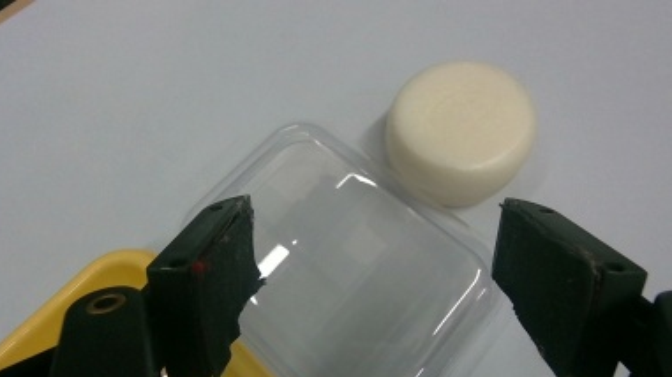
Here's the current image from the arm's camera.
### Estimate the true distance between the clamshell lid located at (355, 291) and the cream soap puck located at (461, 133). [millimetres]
85 millimetres.

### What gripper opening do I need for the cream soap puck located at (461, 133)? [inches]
2.4 inches.

